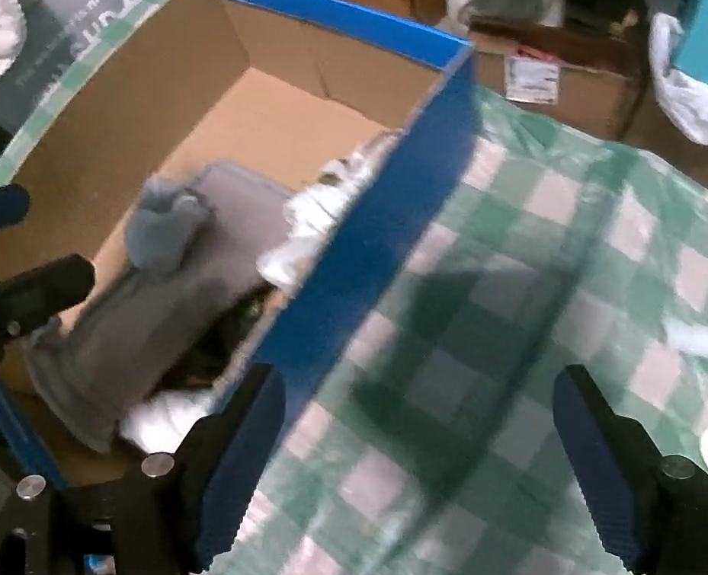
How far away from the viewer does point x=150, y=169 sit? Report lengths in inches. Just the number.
13.8
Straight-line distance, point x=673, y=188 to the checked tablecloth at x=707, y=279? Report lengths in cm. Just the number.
6.3
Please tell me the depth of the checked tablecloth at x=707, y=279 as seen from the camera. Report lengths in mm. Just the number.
231
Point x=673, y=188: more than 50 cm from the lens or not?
Nope
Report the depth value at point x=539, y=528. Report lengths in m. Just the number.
0.219
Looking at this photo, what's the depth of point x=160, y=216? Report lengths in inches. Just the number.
9.8
